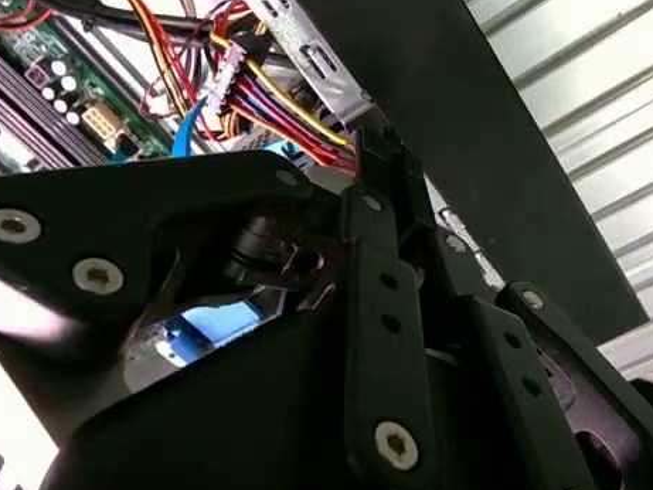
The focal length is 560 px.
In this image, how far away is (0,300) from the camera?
0.221 feet

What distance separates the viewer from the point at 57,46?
0.309 meters

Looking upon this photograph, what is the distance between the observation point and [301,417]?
0.239ft

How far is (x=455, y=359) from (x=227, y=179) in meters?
0.051

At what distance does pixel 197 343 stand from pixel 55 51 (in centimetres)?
19.2

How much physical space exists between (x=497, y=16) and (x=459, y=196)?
184 millimetres

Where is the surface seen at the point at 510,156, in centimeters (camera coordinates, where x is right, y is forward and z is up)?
(5.6, 16.9, 2.7)

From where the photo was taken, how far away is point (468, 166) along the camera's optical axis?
17.1 centimetres

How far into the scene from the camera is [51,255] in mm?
71

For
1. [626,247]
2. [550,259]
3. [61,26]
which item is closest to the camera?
[550,259]

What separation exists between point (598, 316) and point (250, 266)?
151 millimetres

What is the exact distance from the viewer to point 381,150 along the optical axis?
0.494 feet

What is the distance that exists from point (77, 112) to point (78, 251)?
0.287 metres

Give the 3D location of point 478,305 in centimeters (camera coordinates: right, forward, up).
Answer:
(2.7, 10.1, -1.1)

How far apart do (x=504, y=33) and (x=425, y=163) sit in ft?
0.620

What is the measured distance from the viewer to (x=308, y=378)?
78 mm

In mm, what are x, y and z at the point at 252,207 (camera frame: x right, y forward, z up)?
(-13, 103, 7)

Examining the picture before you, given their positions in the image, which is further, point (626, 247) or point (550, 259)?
point (626, 247)

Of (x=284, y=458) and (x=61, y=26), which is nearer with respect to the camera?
(x=284, y=458)

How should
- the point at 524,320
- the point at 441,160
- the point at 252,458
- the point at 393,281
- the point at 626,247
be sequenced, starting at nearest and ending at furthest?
the point at 252,458 < the point at 393,281 < the point at 524,320 < the point at 441,160 < the point at 626,247

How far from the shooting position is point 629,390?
0.105 meters

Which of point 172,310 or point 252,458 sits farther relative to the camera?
point 172,310

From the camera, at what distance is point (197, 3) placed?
0.989ft
